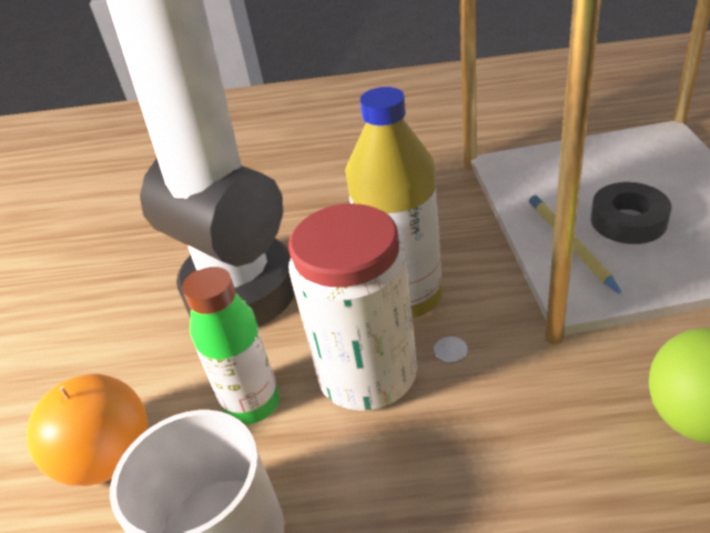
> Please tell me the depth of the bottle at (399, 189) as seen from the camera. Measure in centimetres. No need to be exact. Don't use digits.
forty-six centimetres
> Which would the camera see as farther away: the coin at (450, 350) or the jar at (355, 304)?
the coin
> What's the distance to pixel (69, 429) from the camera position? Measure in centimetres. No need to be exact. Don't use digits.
forty-three centimetres
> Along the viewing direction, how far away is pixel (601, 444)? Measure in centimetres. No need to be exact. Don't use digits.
forty-four centimetres
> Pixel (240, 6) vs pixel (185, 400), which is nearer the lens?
pixel (185, 400)
